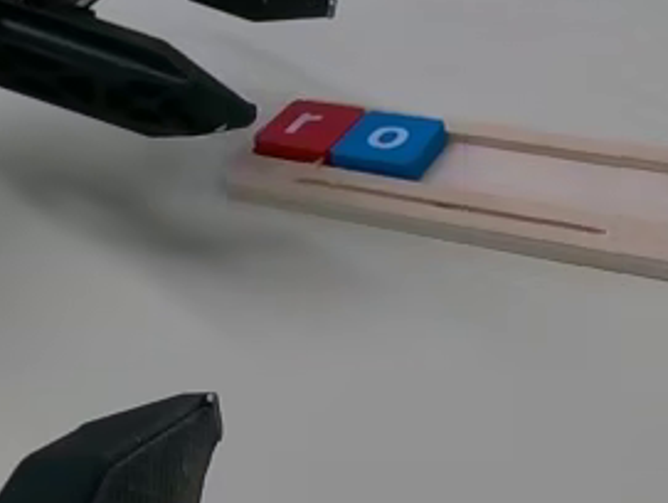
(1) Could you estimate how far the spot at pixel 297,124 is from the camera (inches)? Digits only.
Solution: 13.4
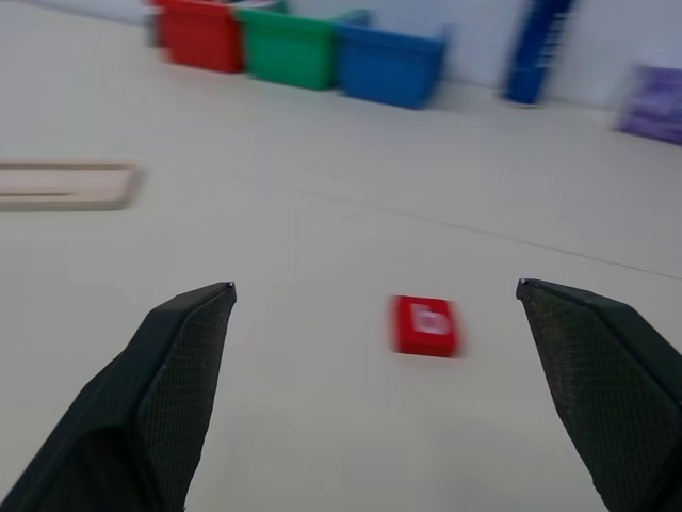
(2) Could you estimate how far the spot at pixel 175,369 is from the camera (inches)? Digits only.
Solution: 2.7
